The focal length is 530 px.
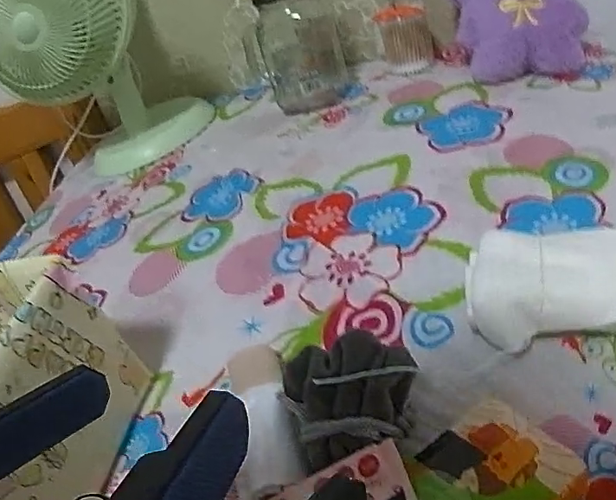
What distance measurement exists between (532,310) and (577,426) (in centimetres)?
5.8

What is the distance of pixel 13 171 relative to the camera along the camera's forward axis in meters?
0.861

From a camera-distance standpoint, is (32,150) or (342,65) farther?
(32,150)

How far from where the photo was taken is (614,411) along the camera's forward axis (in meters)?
0.194

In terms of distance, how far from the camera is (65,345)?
0.248 metres

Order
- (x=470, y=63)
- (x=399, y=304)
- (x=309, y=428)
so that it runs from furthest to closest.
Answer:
(x=470, y=63) > (x=399, y=304) > (x=309, y=428)

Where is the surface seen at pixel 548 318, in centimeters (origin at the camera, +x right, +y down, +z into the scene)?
(10.9, 3.2, 22.6)

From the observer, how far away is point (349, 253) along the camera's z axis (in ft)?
1.133

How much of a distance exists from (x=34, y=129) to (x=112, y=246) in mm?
465

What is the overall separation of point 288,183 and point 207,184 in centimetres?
9.8

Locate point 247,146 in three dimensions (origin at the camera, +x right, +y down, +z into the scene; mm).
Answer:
(-66, -106, 548)

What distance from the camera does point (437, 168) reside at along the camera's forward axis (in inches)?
15.56

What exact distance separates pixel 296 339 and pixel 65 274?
0.132 m

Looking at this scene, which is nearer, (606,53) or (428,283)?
(428,283)

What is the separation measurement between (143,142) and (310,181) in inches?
10.96

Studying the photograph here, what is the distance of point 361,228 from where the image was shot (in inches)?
14.28

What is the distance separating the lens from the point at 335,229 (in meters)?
0.373

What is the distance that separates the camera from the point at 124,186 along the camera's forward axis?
580mm

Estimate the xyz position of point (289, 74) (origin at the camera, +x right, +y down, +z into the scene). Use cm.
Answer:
(-2.5, -18.3, 54.5)

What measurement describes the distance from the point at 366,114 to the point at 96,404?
16.43 inches

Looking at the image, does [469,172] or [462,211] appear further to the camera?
[469,172]

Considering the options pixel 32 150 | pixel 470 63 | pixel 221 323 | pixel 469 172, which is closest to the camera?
pixel 221 323

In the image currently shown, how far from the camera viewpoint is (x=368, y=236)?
0.352 metres
